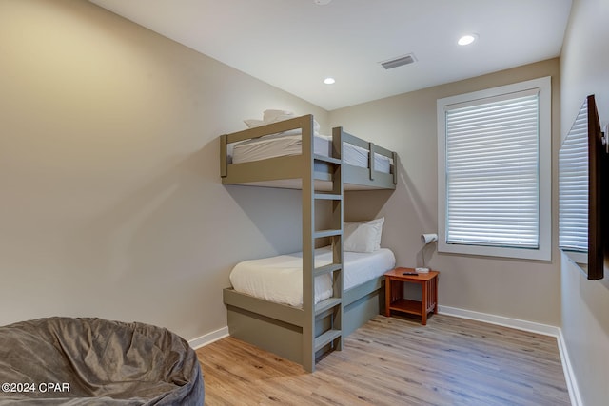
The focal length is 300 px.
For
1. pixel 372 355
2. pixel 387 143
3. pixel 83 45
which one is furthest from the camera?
pixel 387 143

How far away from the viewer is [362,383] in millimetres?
2078

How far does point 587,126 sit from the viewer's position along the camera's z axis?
1.11m

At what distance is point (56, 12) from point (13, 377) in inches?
84.1

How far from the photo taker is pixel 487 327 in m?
3.05

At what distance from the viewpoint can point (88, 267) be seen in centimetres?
208

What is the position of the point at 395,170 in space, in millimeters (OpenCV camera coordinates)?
(1144, -407, 3748)

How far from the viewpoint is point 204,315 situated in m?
2.75

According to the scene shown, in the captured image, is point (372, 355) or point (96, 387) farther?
point (372, 355)

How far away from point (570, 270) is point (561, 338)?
3.12 feet

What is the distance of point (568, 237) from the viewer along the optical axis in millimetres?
1578

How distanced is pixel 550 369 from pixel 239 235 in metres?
2.81

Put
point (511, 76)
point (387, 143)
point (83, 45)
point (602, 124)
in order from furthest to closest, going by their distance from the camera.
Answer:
1. point (387, 143)
2. point (511, 76)
3. point (83, 45)
4. point (602, 124)

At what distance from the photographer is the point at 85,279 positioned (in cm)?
206

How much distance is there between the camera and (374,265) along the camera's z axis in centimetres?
325

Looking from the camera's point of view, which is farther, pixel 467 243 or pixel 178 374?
pixel 467 243

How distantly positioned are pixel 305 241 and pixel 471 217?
2.10 m

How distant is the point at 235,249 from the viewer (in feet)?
9.91

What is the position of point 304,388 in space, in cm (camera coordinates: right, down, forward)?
(0, 127, 203)

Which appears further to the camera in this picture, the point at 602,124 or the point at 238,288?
the point at 238,288

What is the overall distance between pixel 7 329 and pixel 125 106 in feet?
5.16

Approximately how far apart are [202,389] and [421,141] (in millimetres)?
3329

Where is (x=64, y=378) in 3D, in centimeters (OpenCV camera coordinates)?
(-121, 88, 150)
